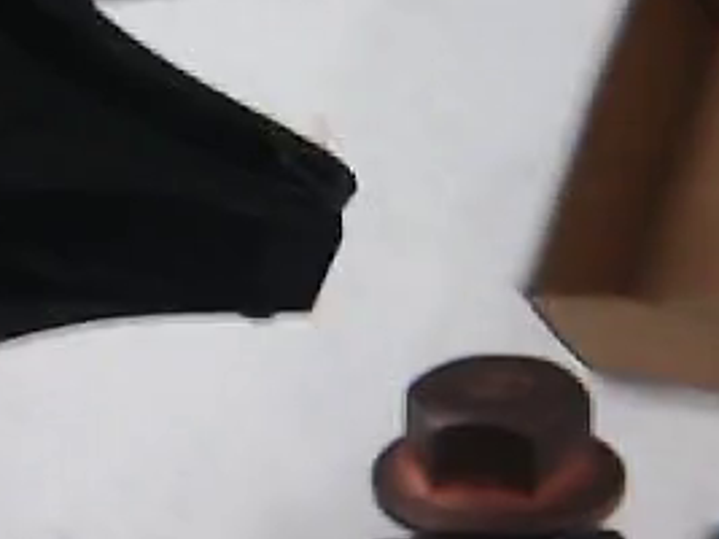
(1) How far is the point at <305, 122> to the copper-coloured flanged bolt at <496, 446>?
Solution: 50 centimeters
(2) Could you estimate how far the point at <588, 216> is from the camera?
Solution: 43 centimeters
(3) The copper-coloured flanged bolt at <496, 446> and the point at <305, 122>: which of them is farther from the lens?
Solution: The point at <305, 122>
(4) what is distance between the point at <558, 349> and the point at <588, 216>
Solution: 5 centimeters
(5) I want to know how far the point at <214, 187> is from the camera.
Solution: 27 centimeters
